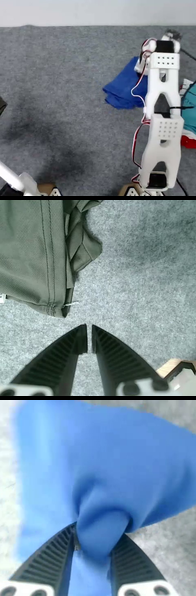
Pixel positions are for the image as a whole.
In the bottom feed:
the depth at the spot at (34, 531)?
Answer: 188 millimeters
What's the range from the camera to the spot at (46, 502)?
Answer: 176 millimeters
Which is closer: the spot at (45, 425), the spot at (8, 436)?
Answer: the spot at (45, 425)
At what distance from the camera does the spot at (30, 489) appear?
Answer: 179 millimeters
